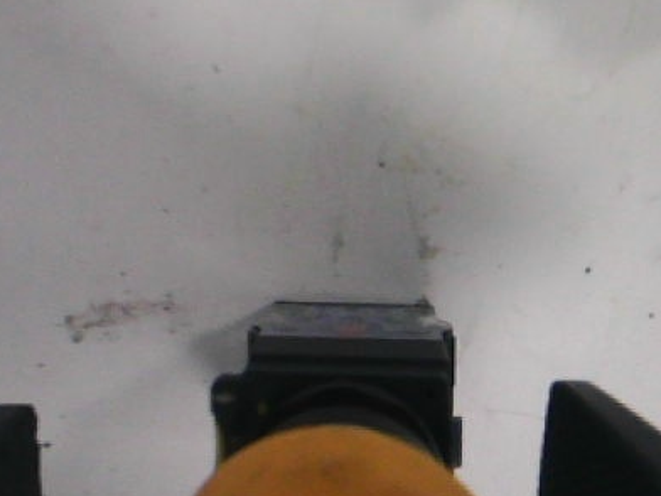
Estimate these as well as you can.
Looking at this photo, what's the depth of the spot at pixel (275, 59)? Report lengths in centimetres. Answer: 16.5 cm
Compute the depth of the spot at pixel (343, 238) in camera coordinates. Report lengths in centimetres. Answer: 17.2 cm
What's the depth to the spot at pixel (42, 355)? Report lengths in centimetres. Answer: 17.8 cm
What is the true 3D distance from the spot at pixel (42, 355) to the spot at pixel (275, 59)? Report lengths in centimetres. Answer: 8.0 cm
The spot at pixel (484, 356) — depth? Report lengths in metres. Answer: 0.176 m
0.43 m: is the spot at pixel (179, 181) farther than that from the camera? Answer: No
